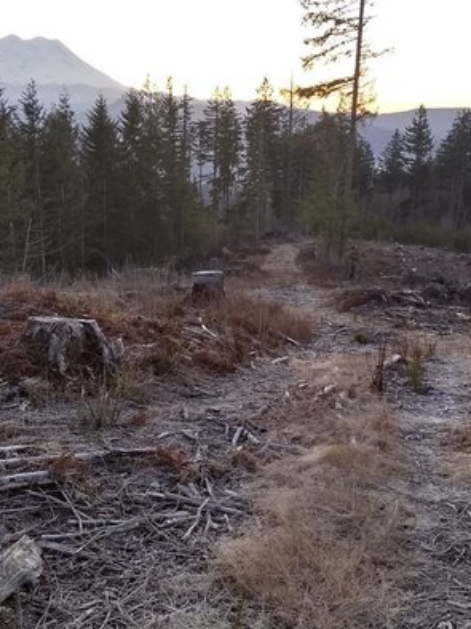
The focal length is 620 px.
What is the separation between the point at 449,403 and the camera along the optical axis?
669 cm

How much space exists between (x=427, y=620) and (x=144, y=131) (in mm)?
34626

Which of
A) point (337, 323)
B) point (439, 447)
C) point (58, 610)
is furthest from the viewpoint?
point (337, 323)

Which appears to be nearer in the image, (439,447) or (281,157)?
(439,447)

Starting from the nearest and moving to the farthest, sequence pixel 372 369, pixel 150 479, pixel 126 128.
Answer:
pixel 150 479 → pixel 372 369 → pixel 126 128

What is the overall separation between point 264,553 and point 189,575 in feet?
1.38

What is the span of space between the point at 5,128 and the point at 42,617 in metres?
28.5

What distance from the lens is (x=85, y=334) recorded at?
6.58 metres

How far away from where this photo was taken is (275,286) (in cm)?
1751

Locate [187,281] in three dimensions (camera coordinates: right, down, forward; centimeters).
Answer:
(-122, -85, 1619)

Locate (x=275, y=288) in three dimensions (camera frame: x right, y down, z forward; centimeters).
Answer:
(111, -73, 1714)

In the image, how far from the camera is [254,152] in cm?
4067

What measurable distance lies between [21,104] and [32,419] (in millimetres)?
33466

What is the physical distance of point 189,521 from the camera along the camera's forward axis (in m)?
3.99

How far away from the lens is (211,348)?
7780 mm

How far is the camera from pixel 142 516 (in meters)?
3.98

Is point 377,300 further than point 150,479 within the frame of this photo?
Yes

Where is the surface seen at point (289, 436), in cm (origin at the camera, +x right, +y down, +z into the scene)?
(49, 108, 553)

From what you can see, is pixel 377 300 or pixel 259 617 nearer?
pixel 259 617

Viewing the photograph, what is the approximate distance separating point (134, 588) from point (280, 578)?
0.75 metres

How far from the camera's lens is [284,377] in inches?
297

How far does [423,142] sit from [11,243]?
3518 centimetres

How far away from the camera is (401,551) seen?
12.0 feet
